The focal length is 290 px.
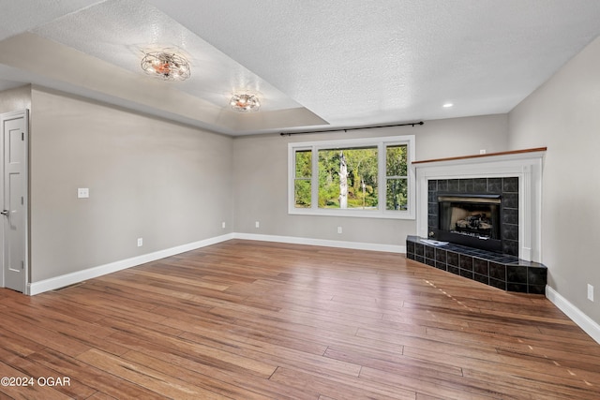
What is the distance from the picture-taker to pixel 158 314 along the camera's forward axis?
8.90 feet

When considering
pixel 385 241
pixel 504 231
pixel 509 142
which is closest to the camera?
pixel 504 231

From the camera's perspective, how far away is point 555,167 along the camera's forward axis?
3000 millimetres

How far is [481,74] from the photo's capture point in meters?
3.04

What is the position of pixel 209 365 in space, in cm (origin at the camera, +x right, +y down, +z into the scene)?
(-61, 112, 193)

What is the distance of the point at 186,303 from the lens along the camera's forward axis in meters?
2.98

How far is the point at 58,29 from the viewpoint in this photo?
276 cm

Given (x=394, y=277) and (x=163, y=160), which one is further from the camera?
(x=163, y=160)

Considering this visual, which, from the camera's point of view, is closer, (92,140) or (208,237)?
(92,140)

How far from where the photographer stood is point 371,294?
322cm

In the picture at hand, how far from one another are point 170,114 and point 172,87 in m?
0.42

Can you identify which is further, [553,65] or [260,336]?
[553,65]

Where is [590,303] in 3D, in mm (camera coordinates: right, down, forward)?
(2391, 858, 2357)

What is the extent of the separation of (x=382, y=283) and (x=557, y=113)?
8.59 feet

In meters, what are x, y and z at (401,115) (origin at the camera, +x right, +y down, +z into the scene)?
(1.68, -1.40, 4.73)

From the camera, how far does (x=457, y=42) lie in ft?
7.79

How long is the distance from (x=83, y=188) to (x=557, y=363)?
5017 millimetres

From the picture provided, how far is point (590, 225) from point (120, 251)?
17.8ft

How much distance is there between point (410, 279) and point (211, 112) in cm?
432

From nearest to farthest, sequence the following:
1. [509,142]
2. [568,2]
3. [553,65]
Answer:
[568,2] < [553,65] < [509,142]

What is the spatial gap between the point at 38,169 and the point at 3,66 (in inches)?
41.7

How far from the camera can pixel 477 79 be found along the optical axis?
3.17m

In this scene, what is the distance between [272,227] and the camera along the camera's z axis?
250 inches
